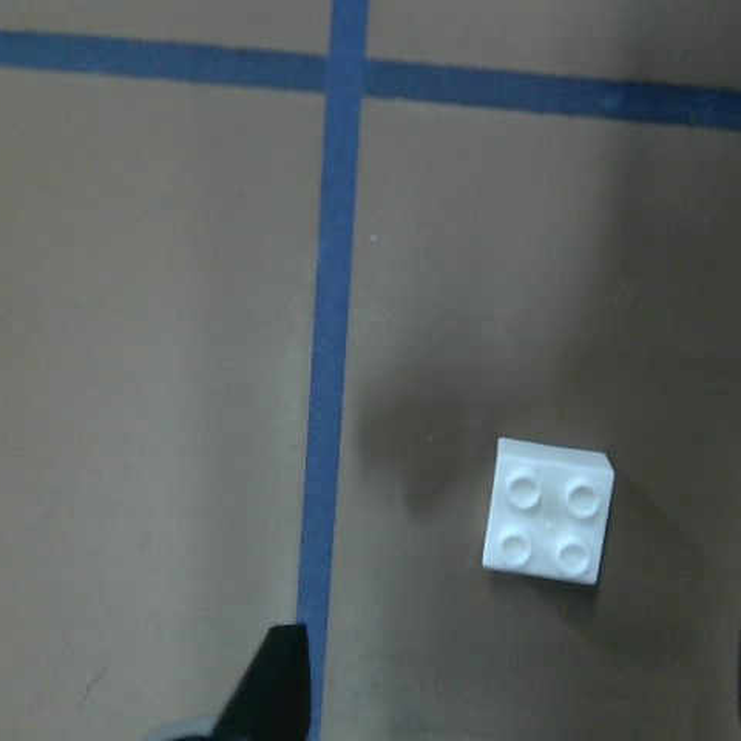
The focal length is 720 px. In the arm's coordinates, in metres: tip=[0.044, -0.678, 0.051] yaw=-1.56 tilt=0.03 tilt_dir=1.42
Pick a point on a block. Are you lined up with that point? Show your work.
Block: pixel (550, 502)
Spot straight below the gripper: (524, 573)
Error right in the picture ~ 0.007 m
Error up in the picture ~ 0.019 m
Picture right, in the arm's axes = (cos(yaw), sin(yaw)) = (cos(-1.56), sin(-1.56)) = (0.011, -1.000)
Picture up, in the arm's axes = (-sin(yaw), cos(yaw)) = (1.000, 0.011)
Move = error right * picture right + error up * picture up = 0.007 * (0.011, -1.000) + 0.019 * (1.000, 0.011) = (0.019, -0.007) m
Goal = tip + move = (0.044, -0.678) + (0.019, -0.007) = (0.063, -0.685) m
Distance to move = sqrt(0.019**2 + (-0.007)**2) = 0.02025 m
Lined up (within 0.02 m)? 0.02025 >= 0.02, so no
